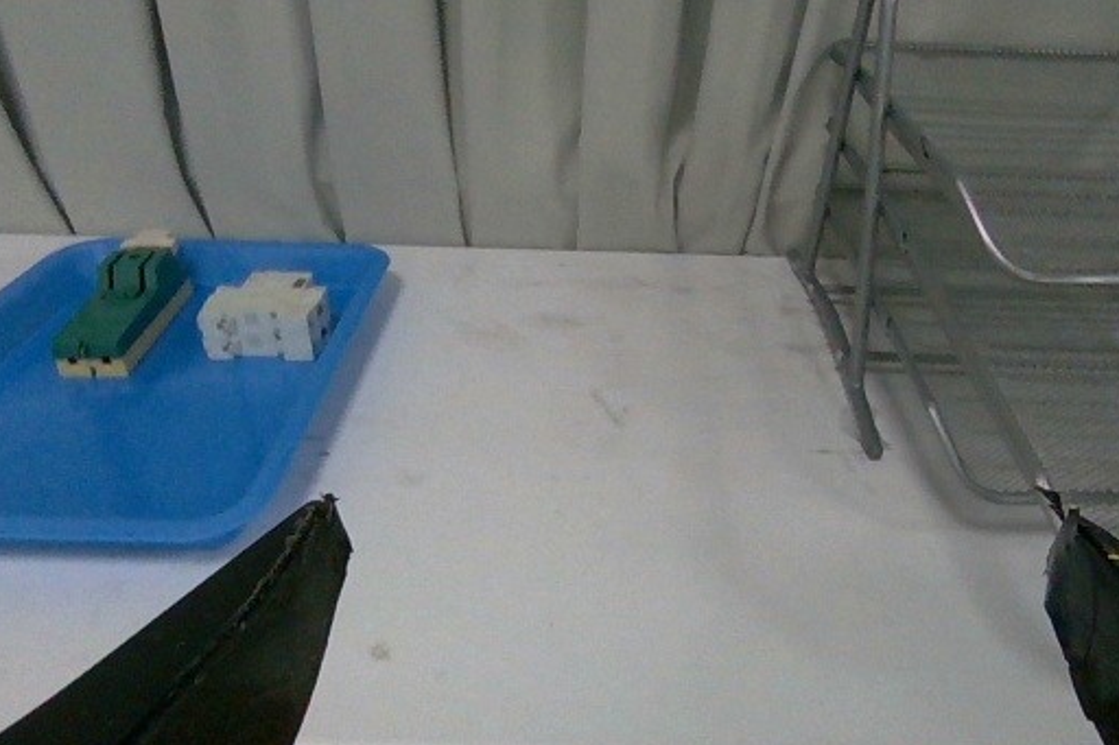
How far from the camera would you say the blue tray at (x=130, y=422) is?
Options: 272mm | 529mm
529mm
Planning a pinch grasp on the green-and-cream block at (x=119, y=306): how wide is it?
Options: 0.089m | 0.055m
0.055m
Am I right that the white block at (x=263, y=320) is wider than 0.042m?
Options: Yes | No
Yes
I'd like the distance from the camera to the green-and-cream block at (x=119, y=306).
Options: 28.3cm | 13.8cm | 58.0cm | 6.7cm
58.0cm
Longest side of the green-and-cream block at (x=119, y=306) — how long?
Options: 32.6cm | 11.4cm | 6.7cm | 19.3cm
11.4cm
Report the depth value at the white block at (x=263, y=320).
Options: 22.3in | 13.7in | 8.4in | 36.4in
22.3in
